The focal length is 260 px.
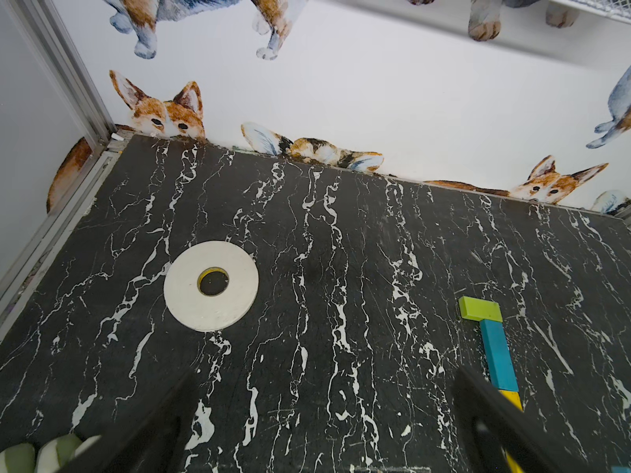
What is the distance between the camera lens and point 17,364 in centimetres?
30.5

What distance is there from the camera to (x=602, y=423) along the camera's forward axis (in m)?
0.355

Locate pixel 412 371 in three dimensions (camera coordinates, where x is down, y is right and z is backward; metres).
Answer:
(0.171, 0.132, -0.357)

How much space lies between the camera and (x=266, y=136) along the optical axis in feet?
1.727

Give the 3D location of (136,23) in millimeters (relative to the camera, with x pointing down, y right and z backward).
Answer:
(-291, -259, -390)

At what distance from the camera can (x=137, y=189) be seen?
0.442 metres

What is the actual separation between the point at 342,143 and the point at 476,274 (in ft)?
1.101

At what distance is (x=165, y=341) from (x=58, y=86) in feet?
1.364

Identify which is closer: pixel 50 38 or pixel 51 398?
pixel 51 398

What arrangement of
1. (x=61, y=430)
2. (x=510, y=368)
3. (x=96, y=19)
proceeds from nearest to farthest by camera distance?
(x=61, y=430), (x=510, y=368), (x=96, y=19)

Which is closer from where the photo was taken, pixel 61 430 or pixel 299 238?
pixel 61 430

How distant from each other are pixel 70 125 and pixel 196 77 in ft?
0.759

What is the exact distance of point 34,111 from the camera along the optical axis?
40.2 cm

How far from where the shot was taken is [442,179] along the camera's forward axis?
22.64 inches

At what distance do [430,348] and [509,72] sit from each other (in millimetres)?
417

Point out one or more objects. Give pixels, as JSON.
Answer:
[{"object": "white tape ring", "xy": [210, 285]}]

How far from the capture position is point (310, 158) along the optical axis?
55.8 centimetres

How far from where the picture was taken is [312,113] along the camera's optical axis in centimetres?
48.1
